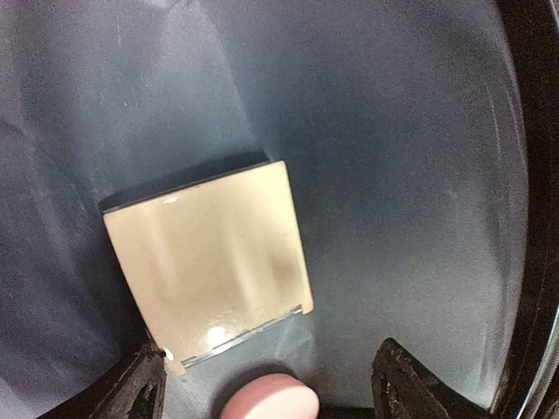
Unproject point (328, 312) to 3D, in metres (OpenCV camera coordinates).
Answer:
(0.025, 0.047, 0.125)

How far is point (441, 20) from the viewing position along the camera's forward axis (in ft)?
0.217

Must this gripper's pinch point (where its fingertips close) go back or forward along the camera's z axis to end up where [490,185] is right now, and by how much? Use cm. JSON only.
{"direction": "back", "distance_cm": 1.9}

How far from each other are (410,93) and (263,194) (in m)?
0.059

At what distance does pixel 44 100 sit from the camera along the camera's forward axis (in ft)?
0.228

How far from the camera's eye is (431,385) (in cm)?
6.1

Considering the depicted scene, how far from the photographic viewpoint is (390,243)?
0.101 metres

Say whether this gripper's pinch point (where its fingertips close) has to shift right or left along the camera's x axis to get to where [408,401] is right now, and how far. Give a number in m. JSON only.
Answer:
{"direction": "right", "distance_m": 0.041}

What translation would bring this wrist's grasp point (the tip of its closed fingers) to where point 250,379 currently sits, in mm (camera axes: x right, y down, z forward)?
(-9, 31, 33)

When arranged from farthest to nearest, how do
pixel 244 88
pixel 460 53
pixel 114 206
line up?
pixel 244 88
pixel 114 206
pixel 460 53

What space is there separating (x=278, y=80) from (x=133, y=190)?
0.214 feet

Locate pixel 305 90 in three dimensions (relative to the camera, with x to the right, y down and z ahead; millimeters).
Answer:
(12, -42, 103)

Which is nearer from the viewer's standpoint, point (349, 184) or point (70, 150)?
point (70, 150)

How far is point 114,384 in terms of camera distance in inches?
2.44

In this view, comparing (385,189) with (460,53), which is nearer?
(460,53)

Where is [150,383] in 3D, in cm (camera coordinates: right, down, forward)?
(-4.0, 6.0, 8.2)

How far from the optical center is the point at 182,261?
0.090m

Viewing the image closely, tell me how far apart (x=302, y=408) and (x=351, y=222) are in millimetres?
103

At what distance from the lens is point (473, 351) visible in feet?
0.289

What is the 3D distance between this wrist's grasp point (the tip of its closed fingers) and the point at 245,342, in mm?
34

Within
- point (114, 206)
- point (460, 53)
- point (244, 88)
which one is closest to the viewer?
point (460, 53)

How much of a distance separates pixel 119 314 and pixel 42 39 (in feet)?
0.310

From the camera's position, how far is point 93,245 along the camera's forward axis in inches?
3.29

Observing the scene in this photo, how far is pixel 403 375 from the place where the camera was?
0.072 meters

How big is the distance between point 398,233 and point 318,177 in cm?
3.6

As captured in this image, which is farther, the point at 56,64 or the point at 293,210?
the point at 293,210
